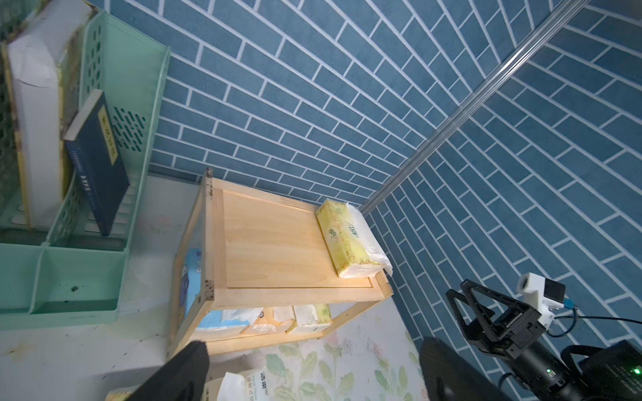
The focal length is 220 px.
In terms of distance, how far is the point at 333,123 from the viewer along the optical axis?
2.005 ft

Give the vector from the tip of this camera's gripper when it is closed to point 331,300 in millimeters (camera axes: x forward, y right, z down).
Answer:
(227, 25, 64)

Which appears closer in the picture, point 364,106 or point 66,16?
point 66,16

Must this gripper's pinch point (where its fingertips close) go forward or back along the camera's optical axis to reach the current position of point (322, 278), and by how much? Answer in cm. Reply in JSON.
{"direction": "forward", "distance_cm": 24.0}

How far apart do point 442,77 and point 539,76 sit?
0.25 metres

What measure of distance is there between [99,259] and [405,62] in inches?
27.68

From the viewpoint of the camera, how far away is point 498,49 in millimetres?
600

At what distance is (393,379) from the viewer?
1.916 ft

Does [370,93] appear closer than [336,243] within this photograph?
No

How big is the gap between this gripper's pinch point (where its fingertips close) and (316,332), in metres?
0.45

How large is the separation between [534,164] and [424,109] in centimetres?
31.1

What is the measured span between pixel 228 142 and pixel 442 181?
673 millimetres

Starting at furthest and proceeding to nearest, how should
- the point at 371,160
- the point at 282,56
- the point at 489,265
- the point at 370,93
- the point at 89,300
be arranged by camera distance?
the point at 371,160
the point at 489,265
the point at 370,93
the point at 282,56
the point at 89,300

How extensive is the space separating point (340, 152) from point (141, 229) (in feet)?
1.78

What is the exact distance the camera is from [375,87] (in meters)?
0.57

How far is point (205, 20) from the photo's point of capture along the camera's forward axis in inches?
13.93

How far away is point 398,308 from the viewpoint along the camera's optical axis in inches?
32.18

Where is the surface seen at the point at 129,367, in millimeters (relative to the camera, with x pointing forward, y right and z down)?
(325, -267, 206)

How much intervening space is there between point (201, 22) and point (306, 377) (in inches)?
24.61

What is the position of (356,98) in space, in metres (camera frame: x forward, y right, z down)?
(0.573, 0.110, -0.278)

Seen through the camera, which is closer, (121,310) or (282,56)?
(121,310)

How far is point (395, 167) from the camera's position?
0.86 metres

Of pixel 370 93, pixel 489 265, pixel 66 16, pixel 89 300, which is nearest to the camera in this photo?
pixel 66 16

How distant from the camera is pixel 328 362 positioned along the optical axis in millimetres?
507

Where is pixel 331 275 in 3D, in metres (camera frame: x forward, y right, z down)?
(0.351, 0.027, 0.089)

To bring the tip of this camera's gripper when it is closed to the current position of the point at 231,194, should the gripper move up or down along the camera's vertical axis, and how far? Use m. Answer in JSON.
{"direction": "up", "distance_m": 0.077}

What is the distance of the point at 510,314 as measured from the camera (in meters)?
0.32
